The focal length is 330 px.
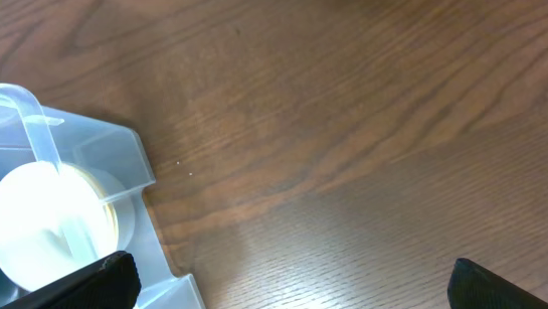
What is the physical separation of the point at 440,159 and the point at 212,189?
221mm

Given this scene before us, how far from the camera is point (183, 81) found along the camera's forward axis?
33.9 cm

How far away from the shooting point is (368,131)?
0.30 metres

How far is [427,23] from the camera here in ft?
0.95

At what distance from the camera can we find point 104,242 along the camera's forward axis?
0.28m

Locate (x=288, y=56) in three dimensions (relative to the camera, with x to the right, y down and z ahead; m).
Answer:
(0.014, -0.094, 0.317)

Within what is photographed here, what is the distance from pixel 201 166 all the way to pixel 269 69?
11.9 cm

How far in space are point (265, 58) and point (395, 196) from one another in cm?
18.1

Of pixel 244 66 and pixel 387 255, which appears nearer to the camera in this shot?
pixel 387 255

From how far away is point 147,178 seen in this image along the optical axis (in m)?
0.34

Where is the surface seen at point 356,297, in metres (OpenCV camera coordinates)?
(0.080, 0.138, 0.307)

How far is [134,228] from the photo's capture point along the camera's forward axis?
1.100ft

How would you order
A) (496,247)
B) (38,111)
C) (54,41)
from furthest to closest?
(54,41), (496,247), (38,111)

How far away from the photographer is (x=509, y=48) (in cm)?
27.7

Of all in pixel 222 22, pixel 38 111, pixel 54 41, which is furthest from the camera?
pixel 54 41

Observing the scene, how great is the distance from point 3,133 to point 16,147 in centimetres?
3.8

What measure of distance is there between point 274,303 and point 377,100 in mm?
223

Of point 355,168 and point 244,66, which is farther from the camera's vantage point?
point 244,66

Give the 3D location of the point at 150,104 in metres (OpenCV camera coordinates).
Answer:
(-0.128, -0.052, 0.347)

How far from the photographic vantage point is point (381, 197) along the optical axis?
0.30 meters

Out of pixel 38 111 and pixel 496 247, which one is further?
pixel 496 247

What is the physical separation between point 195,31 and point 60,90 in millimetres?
167

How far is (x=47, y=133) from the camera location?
220 mm
